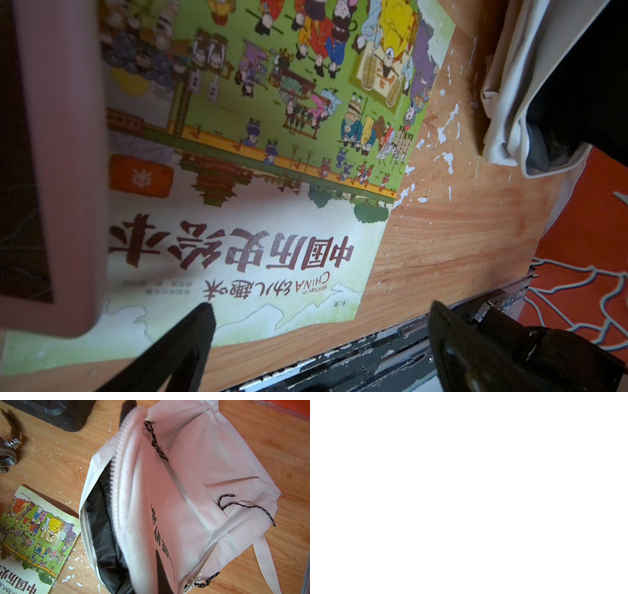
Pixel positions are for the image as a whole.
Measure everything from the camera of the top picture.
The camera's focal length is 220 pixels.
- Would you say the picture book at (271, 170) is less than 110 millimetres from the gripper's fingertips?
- yes
